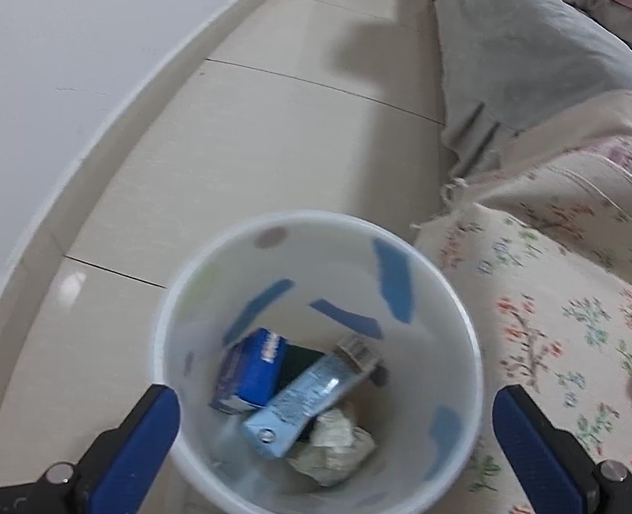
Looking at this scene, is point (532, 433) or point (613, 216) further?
point (613, 216)

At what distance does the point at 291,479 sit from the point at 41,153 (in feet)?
1.579

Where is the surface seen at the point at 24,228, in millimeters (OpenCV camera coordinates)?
(-381, -44, 412)

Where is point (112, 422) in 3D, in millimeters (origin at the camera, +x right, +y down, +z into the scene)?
(-255, 200, 412)

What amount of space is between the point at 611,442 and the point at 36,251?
63.8cm

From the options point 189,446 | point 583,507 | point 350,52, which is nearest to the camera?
point 583,507

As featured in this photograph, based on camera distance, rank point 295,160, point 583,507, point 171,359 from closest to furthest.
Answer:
1. point 583,507
2. point 171,359
3. point 295,160

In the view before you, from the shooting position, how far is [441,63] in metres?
1.083

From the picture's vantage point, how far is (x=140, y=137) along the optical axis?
66.0 centimetres

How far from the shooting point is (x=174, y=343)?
20.0 cm

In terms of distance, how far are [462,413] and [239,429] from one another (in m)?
0.207

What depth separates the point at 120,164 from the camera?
24.29 inches

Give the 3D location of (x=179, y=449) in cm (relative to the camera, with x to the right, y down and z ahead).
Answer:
(-6.2, 8.4, 15.2)

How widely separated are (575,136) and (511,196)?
0.112 meters

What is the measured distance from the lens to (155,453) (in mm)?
87

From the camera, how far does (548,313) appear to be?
22.3 cm

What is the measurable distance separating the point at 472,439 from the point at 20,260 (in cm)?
52.1

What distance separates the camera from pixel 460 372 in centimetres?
21.8

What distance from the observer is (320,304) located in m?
0.321

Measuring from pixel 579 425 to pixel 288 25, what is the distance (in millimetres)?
1166

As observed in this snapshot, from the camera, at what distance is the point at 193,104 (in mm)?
740

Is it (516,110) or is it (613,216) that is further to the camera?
(516,110)

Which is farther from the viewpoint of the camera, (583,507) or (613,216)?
(613,216)
